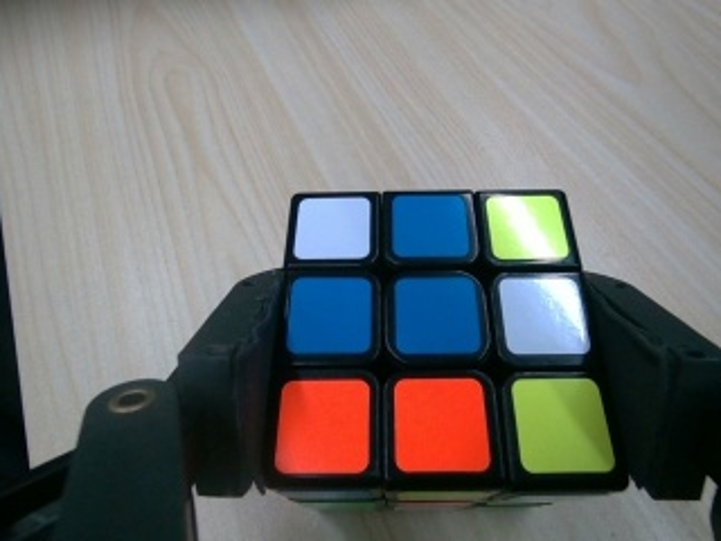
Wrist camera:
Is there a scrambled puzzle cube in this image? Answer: yep
